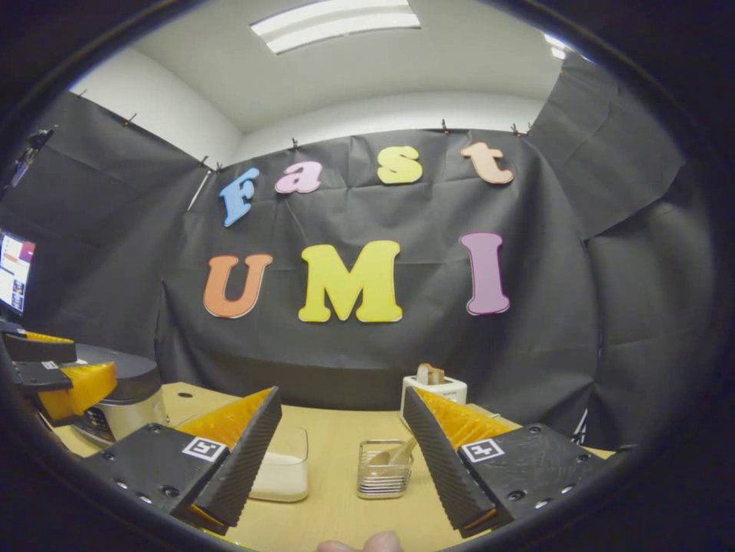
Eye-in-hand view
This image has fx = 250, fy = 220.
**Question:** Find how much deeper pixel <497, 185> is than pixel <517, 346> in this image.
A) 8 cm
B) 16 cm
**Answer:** B) 16 cm

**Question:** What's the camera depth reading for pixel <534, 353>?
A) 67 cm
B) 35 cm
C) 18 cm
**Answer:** A) 67 cm

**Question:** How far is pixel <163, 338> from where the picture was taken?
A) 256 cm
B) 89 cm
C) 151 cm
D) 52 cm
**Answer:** B) 89 cm

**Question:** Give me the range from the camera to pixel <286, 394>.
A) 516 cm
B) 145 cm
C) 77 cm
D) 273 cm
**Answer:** C) 77 cm

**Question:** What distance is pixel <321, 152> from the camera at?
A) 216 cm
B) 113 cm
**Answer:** B) 113 cm

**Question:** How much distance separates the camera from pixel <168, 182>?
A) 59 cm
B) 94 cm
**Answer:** B) 94 cm

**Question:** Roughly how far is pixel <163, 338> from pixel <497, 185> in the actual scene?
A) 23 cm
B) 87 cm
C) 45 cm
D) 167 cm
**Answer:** D) 167 cm

